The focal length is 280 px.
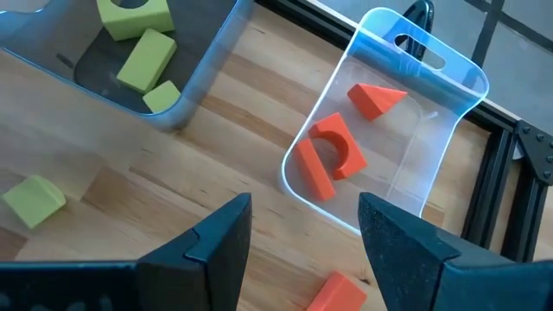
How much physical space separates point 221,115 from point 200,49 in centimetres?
7.5

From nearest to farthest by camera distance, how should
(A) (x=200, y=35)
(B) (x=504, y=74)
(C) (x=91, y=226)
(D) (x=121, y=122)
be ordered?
(C) (x=91, y=226)
(D) (x=121, y=122)
(A) (x=200, y=35)
(B) (x=504, y=74)

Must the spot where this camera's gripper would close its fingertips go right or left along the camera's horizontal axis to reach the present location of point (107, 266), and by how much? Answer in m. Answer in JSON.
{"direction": "left", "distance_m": 0.033}

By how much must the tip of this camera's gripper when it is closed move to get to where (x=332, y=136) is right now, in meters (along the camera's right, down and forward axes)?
(0.040, -0.040, 0.176)

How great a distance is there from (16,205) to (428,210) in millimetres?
400

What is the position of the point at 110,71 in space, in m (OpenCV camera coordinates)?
(-0.171, -0.085, 0.276)

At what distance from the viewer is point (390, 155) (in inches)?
12.63

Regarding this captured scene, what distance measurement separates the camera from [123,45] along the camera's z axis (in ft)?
0.926

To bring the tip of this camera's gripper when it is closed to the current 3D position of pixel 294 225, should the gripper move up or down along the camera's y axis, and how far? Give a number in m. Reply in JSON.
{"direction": "down", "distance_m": 0.051}

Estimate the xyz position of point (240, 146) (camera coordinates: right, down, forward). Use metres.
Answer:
(-0.043, -0.011, 0.288)

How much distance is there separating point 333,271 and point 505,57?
0.421m

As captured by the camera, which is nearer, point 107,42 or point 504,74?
point 107,42

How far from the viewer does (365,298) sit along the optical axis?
0.259 metres

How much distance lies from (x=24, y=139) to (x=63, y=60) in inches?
3.16

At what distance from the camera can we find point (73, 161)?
0.840 ft

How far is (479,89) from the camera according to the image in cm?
27.0

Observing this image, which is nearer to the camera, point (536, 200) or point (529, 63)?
point (536, 200)

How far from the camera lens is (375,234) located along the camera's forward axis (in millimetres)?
90

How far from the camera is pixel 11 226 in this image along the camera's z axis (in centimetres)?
23.8

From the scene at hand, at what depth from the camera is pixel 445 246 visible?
65mm

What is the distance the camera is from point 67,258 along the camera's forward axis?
241 mm

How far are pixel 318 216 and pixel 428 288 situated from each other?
0.753ft

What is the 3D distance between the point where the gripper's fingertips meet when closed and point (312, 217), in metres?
0.187

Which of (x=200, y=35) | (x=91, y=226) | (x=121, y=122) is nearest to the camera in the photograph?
(x=91, y=226)

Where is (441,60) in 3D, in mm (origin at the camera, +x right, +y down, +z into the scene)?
(162, -98, 283)

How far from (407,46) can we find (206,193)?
0.832ft

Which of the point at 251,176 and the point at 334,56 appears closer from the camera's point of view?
the point at 251,176
